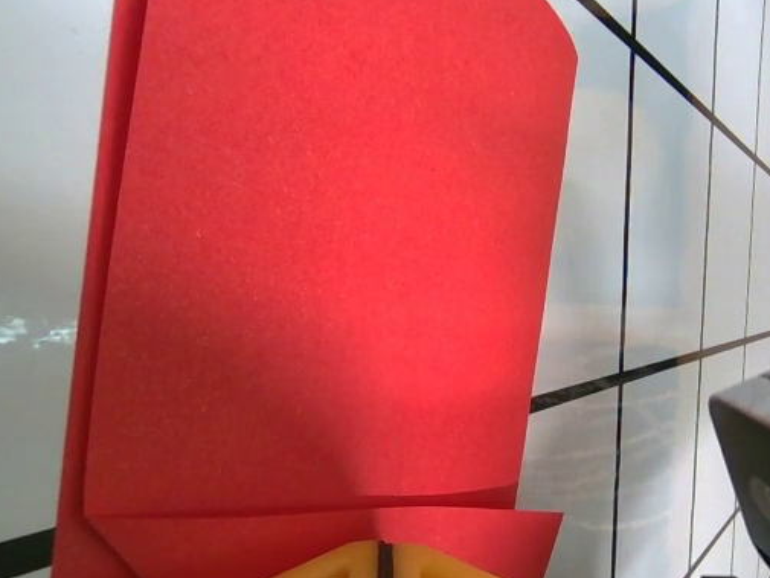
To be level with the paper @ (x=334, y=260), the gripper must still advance 17 mm.
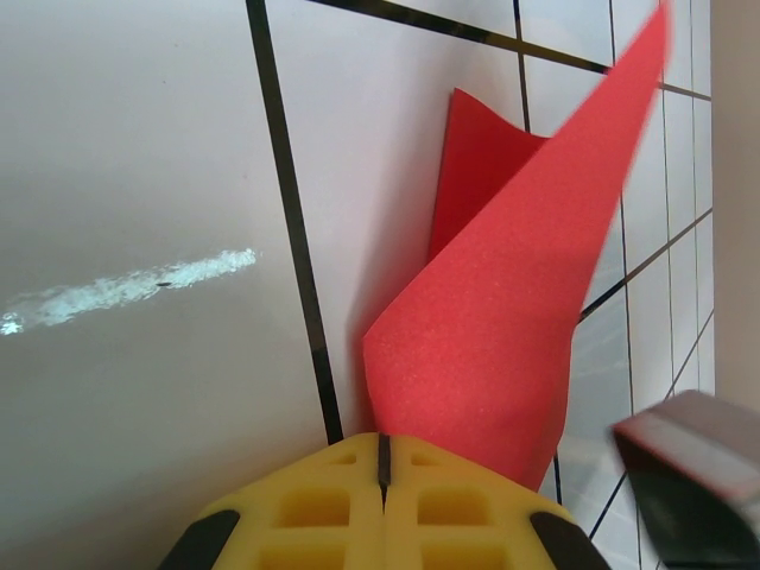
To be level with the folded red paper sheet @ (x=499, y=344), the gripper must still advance 21 mm.
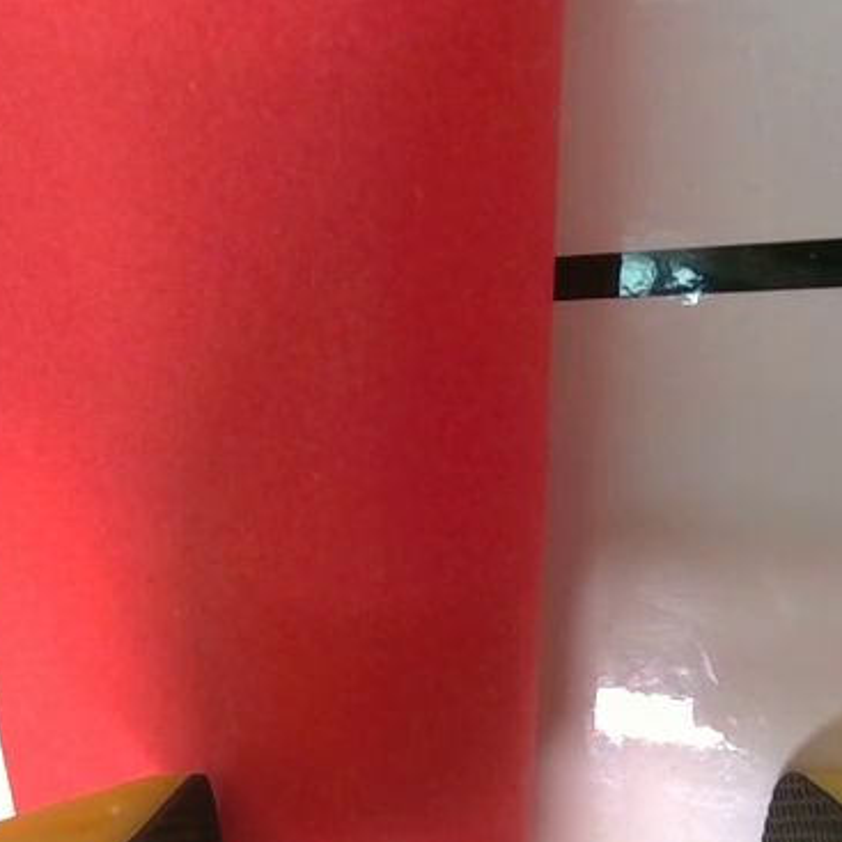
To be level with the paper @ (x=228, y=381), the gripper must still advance 15 mm.
